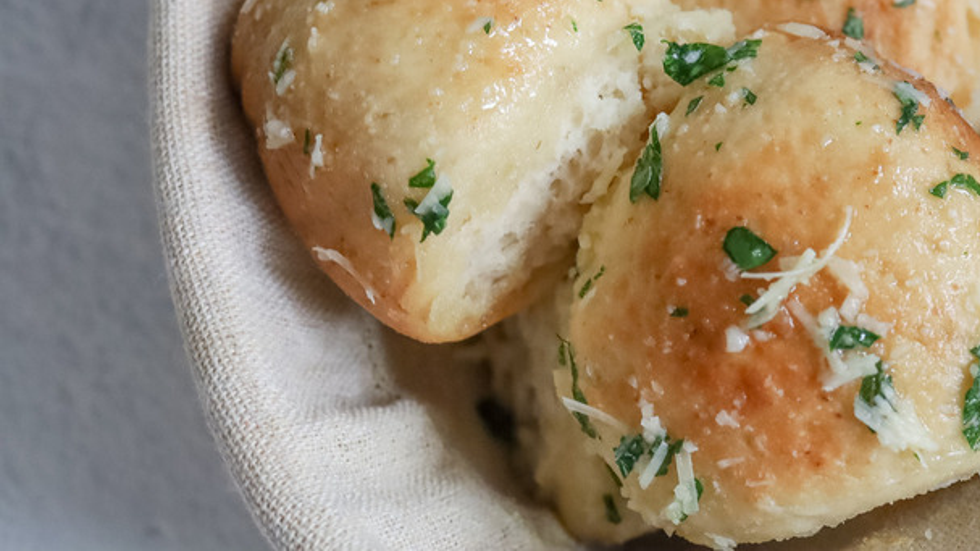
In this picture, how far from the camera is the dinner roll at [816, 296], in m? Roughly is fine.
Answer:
0.18
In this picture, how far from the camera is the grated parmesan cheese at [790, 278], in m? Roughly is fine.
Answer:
0.18
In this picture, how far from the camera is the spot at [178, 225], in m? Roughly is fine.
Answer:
0.20
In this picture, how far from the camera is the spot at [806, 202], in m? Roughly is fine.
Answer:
0.18
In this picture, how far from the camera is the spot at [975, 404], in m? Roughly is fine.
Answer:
0.18
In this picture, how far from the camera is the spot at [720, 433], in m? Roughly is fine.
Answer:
0.18
